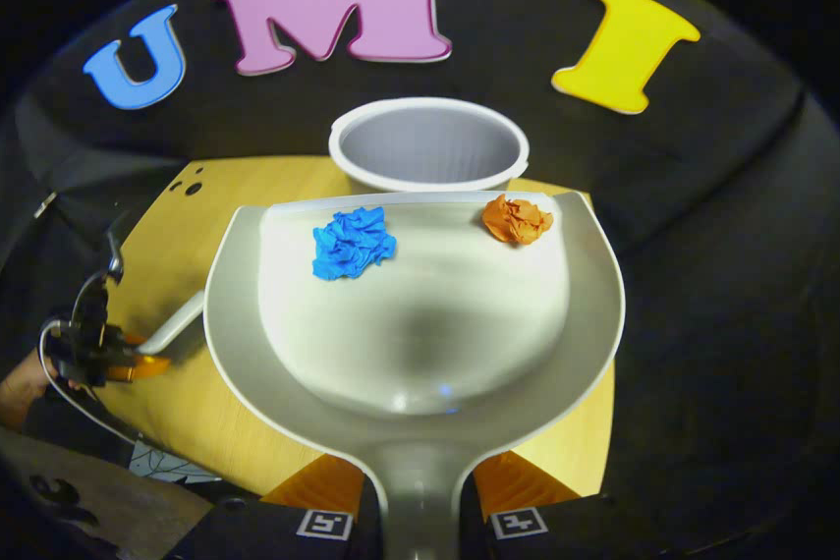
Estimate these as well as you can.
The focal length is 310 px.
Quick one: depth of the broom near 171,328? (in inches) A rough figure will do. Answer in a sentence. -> Seen from the camera, the broom near 171,328 lies at a depth of 13 in.
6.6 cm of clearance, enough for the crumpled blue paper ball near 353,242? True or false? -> true
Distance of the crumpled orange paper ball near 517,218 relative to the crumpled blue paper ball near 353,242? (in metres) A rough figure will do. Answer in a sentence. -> Going straight from the crumpled blue paper ball near 353,242 to the crumpled orange paper ball near 517,218 covers 0.09 m.
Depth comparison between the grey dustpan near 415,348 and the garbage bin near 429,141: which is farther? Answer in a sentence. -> For the grey dustpan near 415,348 versus the garbage bin near 429,141, the deeper object is the garbage bin.
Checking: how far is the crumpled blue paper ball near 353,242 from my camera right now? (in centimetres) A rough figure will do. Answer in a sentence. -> The crumpled blue paper ball near 353,242 has a depth from the camera of 17 cm.
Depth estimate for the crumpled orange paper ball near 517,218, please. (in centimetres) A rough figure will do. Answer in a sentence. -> The crumpled orange paper ball near 517,218 appears at a camera distance of 16 cm.
